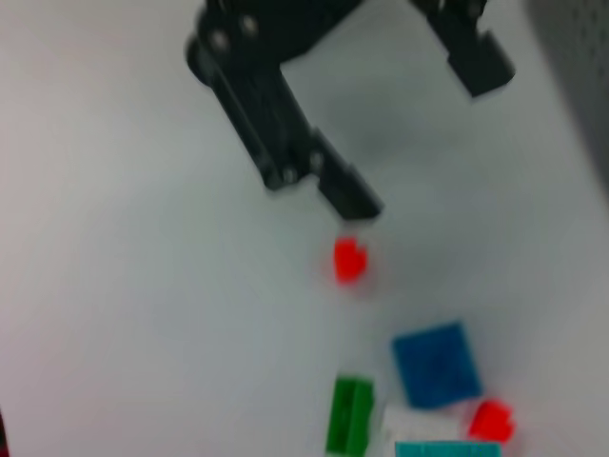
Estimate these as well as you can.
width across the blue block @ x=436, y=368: 1.3 inches.
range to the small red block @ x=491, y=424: 9.6 inches.
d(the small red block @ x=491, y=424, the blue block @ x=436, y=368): 1.2 inches.
